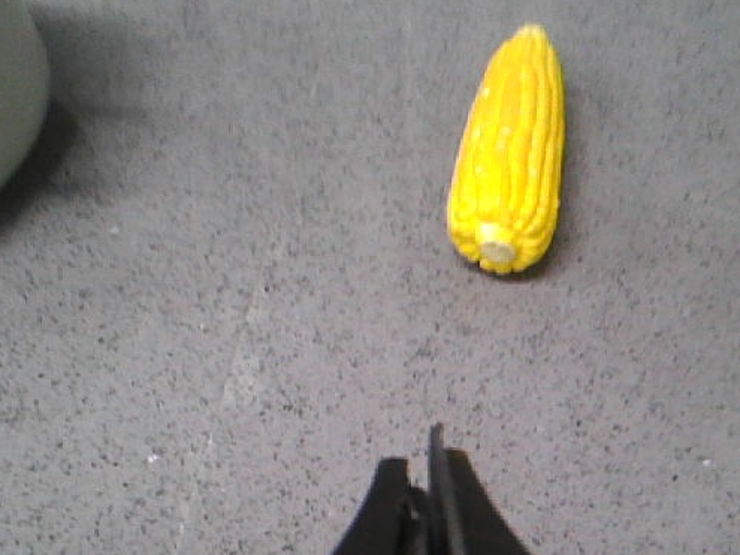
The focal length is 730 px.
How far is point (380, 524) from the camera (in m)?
0.090
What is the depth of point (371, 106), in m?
0.433
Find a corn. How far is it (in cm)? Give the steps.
Position in the image: (507, 177)
Opposite edges: (461, 143), (561, 153)
Size in pixels = sqrt((561 - 461)^2 + (153 - 143)^2) = 100 px
Real size: about 4.8 cm
Distance from the camera = focal length * real size / size in pixels = 730 * 4.8 / 100 = 35.0 cm
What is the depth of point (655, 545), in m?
0.275
